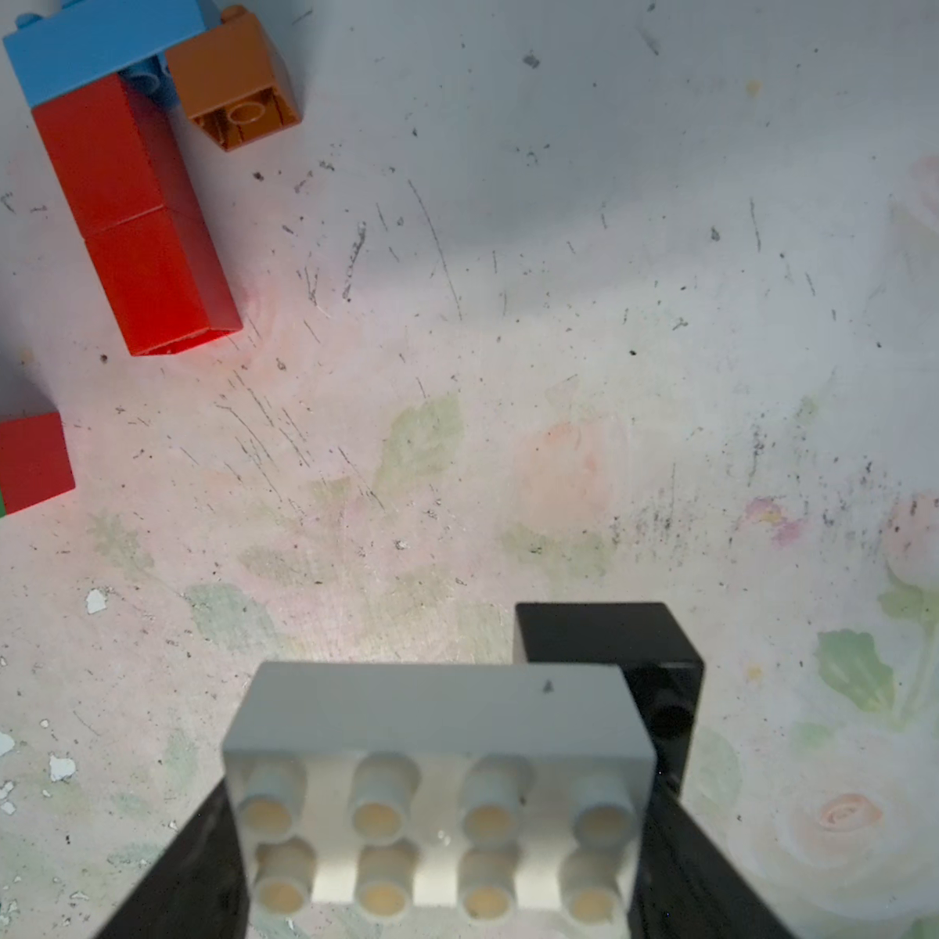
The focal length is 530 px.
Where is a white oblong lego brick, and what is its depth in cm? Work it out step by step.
Position in the image: (607, 823)
Edge pixels: (592, 775), (611, 849)
Size in the image = sqrt((611 - 592)^2 + (849 - 775)^2) = 76 px
True size ≈ 1.1 cm
Distance from the camera = focal length * true size / size in the image = 530 * 1.1 / 76 = 7.7 cm
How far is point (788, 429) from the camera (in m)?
0.22
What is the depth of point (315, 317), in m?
0.22
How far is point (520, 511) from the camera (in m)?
0.23
